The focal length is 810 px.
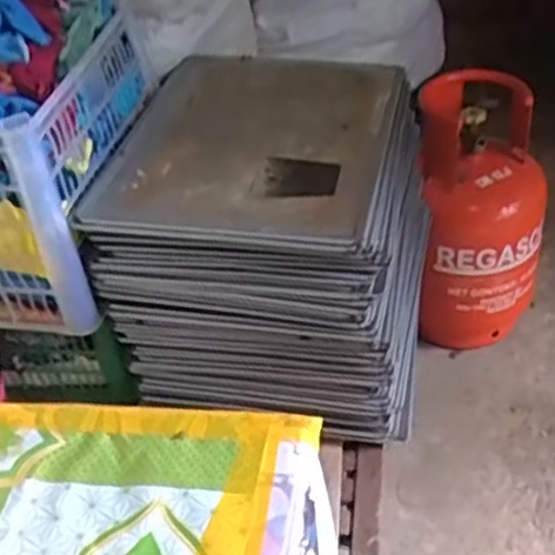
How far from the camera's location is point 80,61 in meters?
0.96

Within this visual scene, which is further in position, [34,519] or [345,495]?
[345,495]

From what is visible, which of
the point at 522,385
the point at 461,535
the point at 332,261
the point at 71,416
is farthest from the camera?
the point at 522,385

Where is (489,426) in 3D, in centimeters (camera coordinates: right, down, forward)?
(42.4, 29.7, 159.8)

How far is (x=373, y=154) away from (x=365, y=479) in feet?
1.31

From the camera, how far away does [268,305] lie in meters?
0.92

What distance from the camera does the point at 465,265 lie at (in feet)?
5.18

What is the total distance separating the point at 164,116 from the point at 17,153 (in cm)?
28.4

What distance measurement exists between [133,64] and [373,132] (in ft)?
1.08

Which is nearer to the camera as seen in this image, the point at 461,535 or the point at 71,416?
the point at 71,416

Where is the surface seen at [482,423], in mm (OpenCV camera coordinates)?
(411, 293, 1601)

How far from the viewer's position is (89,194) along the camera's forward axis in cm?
95.6

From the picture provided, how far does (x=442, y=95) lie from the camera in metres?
1.47

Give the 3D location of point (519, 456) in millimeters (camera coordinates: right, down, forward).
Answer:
(468, 348, 1543)

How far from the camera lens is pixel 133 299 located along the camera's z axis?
94.7 centimetres

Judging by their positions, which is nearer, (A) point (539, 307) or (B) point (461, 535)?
(B) point (461, 535)

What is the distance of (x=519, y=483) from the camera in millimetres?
1499

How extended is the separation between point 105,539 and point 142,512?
0.03 m

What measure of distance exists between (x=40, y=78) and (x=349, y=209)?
1.177 ft

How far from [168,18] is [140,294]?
1.407ft

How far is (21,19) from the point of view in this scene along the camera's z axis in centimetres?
90.4

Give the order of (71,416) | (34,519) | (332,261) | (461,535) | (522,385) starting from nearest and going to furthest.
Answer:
(34,519) → (71,416) → (332,261) → (461,535) → (522,385)

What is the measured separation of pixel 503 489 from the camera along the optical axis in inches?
58.82
